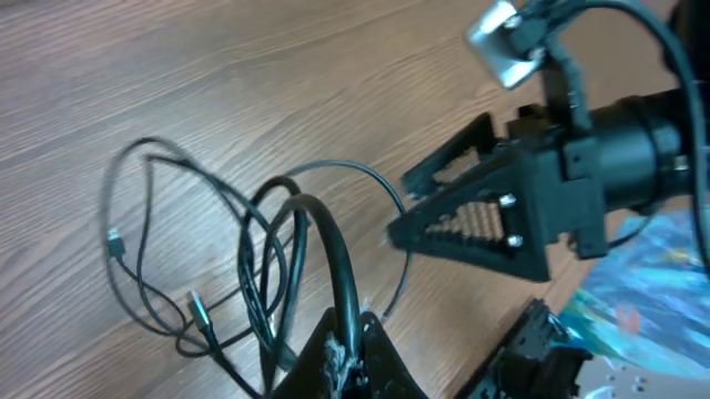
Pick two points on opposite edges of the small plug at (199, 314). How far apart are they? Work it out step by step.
True size ≈ 4.7 cm
Opposite edges: (190, 292), (206, 329)
Apparent size = √((206 - 190)² + (329 - 292)²) = 40 px
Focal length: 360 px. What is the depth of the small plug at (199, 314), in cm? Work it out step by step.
Depth = focal length · true size / apparent size = 360 · 4.7 / 40 = 42.3 cm
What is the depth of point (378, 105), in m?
0.596
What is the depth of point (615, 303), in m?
1.020
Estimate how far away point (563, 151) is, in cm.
16.2
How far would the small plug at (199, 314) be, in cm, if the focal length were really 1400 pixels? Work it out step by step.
Depth = focal length · true size / apparent size = 1400 · 4.7 / 40 = 164.5 cm
